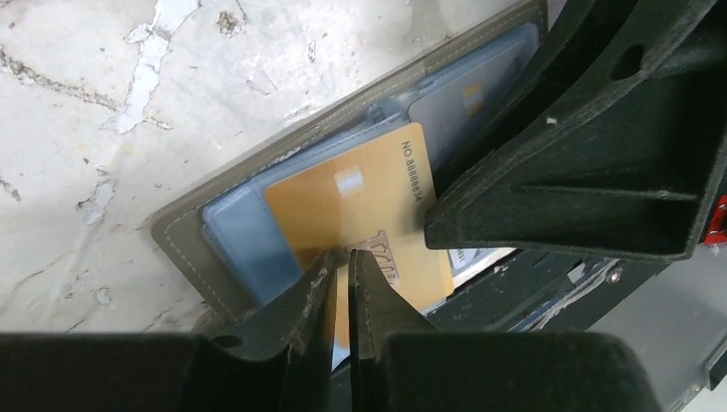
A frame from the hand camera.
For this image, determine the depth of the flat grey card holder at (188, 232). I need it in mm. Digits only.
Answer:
131
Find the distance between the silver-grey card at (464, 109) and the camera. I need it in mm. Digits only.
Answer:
162
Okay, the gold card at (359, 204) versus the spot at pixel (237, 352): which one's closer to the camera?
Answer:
spot at pixel (237, 352)
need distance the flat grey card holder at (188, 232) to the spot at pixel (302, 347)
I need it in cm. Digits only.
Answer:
7.6
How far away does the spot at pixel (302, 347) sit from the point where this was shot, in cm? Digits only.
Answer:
7.0
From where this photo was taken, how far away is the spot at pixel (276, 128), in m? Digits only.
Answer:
0.132
